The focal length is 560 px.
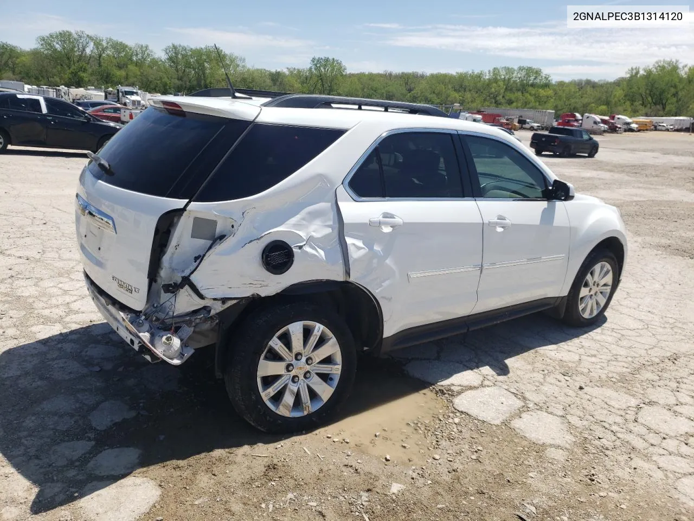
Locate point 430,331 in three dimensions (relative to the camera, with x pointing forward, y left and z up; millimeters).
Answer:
(3912, -585, -494)

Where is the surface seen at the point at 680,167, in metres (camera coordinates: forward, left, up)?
(24.95, -14.84, 4.14)

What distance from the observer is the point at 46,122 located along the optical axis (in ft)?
48.8

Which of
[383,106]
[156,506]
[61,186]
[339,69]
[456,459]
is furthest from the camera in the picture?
[339,69]

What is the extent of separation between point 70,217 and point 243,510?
655 centimetres

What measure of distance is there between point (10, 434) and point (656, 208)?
1327 centimetres

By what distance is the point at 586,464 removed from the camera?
10.7ft

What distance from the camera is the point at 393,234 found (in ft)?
11.3

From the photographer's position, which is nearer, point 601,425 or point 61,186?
point 601,425

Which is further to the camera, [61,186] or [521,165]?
[61,186]

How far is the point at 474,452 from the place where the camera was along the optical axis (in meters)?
3.31

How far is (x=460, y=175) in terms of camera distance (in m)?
3.96

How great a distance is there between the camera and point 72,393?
3.60 metres

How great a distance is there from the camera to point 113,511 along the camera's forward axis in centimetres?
262

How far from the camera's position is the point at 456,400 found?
152 inches

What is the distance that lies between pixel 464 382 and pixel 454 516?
144 cm

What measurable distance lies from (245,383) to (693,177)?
22.3 m

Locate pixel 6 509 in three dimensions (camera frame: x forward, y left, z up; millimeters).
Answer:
(2596, 1576, -1151)

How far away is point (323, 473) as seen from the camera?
3004 millimetres

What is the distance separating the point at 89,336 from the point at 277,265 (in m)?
2.22

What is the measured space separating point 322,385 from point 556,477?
4.62ft

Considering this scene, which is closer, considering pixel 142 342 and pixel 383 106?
pixel 142 342

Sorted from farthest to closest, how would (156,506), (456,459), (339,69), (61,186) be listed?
(339,69) → (61,186) → (456,459) → (156,506)
